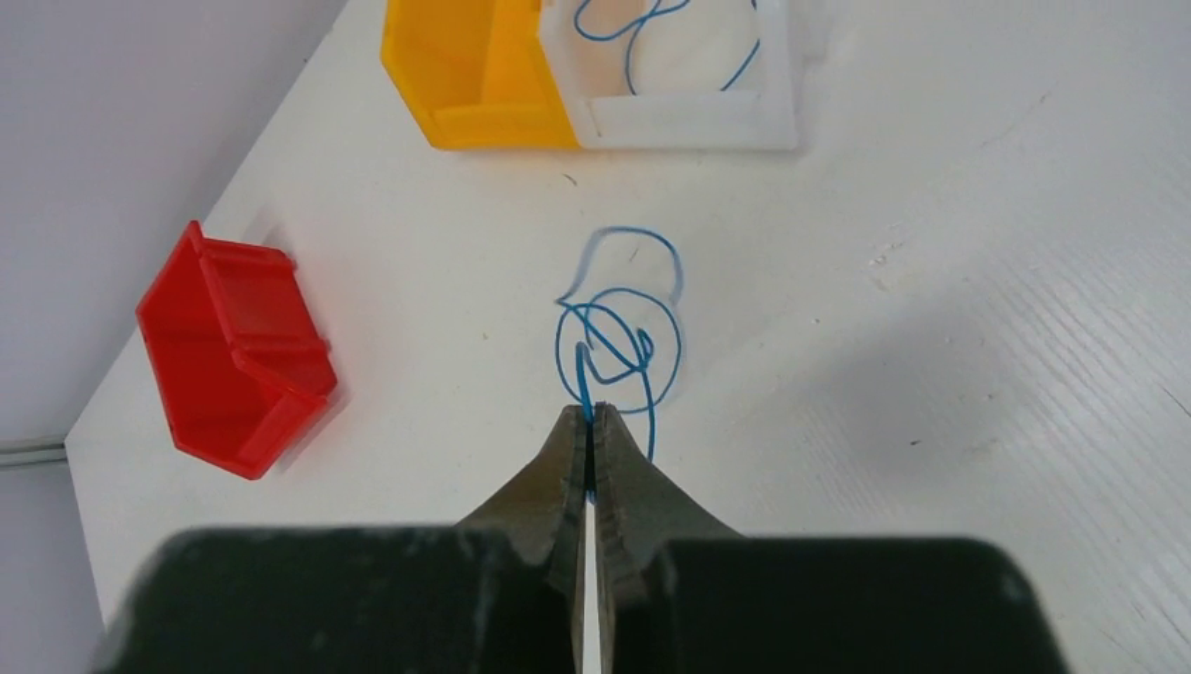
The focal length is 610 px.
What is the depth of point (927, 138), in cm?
27.6
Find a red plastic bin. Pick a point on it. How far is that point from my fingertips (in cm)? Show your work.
Where the fingertips would meet: at (591, 415), depth ≈ 14.9 cm
Red plastic bin: at (233, 343), depth ≈ 43.4 cm
Forward = object depth - fingertip depth = 43.4 - 14.9 = 28.5 cm
Right of the fingertips ≈ -26.0 cm
Down from the fingertips ≈ -1.7 cm
Total distance = √(forward² + right² + down²) = √(28.5² + (-26.0)² + (-1.7)²) = 38.6 cm
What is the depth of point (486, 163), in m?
0.42
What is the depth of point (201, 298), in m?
0.52
